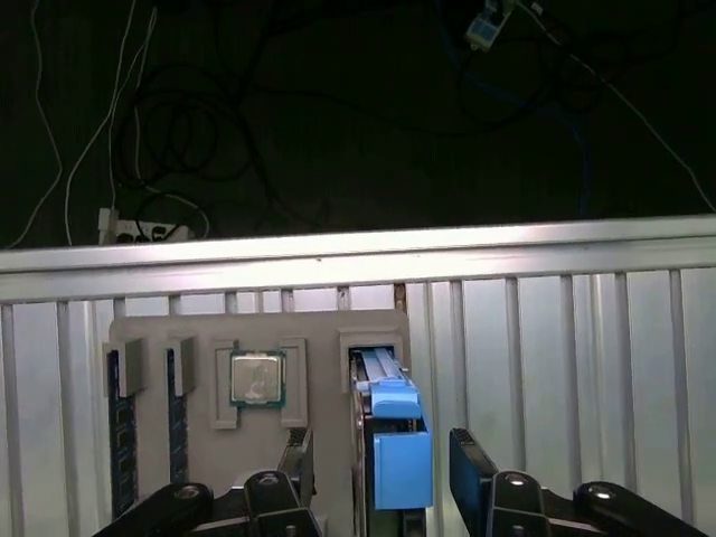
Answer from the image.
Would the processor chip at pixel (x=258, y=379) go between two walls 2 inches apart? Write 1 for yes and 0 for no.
1
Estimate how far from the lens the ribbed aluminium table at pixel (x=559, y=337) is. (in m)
0.315 metres
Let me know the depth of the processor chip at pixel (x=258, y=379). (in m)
0.292 metres
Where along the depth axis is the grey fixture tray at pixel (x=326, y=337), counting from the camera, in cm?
30.6 centimetres
